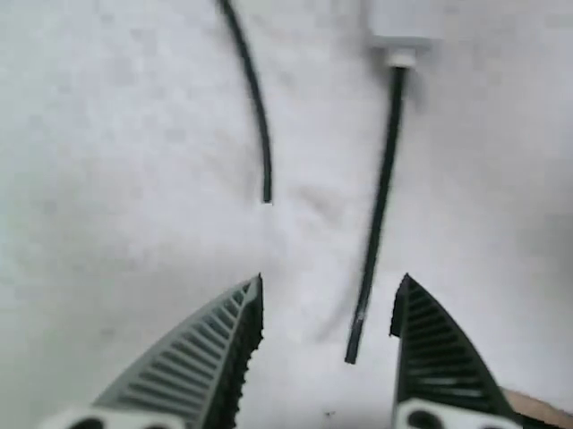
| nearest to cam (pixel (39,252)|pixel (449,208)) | pixel (449,208) |
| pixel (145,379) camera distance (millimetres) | 84 |
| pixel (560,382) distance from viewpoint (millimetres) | 183 |
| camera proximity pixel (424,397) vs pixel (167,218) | pixel (424,397) |
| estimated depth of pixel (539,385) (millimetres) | 184 |
